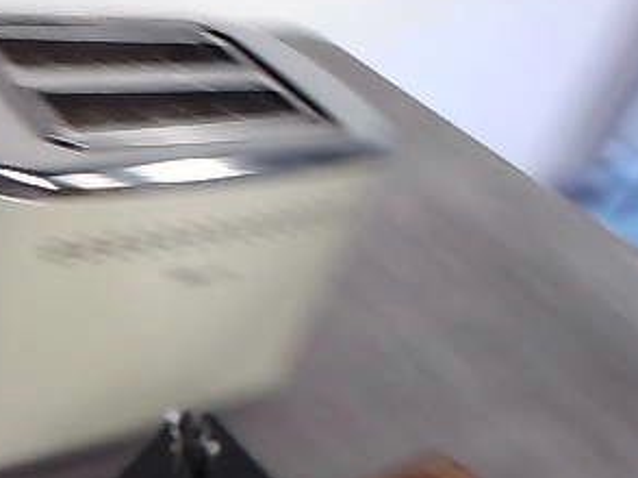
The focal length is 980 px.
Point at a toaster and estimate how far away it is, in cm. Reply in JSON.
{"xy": [92, 220], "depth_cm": 38.0}
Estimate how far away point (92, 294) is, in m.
0.406
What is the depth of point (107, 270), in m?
0.401
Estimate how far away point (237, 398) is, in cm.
53.9
